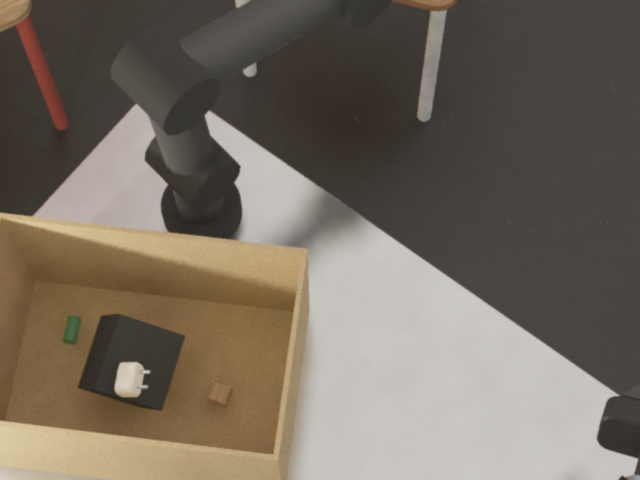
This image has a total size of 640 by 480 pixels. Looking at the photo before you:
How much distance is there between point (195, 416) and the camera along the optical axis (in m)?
1.82

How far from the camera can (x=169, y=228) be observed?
1.89 meters

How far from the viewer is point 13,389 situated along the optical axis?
1.84 metres

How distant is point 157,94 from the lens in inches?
59.96

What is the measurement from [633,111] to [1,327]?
1615 millimetres

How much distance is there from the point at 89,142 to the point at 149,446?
4.594 feet

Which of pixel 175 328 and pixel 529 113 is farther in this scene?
pixel 529 113

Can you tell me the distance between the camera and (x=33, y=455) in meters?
1.72

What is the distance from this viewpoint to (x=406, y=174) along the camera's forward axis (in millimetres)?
2863

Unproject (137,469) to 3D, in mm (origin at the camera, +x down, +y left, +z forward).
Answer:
(282, 224, 1717)

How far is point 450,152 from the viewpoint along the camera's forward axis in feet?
9.45

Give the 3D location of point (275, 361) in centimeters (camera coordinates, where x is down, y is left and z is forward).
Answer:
(16.1, 5.9, 184.9)

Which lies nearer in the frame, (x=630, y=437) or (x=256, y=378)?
(x=630, y=437)

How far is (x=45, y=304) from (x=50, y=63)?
1.20m

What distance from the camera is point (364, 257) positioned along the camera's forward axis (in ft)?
6.26

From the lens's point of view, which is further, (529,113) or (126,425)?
(529,113)

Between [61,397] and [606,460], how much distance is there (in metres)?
0.71
